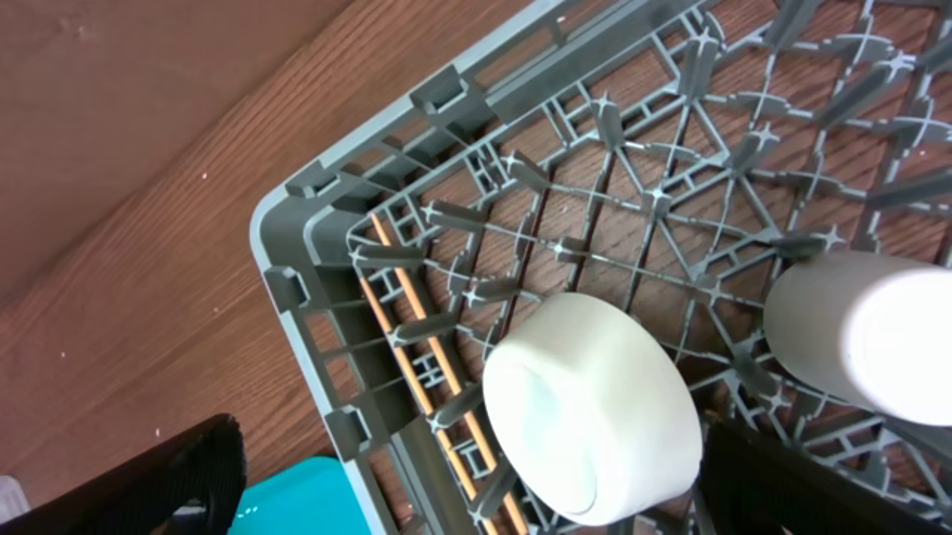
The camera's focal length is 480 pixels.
How far does the TCP still need to travel forward to reach the level of the grey dish rack at (432,149)?
(1) 25 centimetres
(2) 16 centimetres
(3) 6 centimetres
(4) 10 centimetres
(1) 25 centimetres
how much to nudge the hand left or right for the grey dish rack at (432,149)
(1) right by 3 centimetres
(2) left by 3 centimetres
(2) left by 3 centimetres
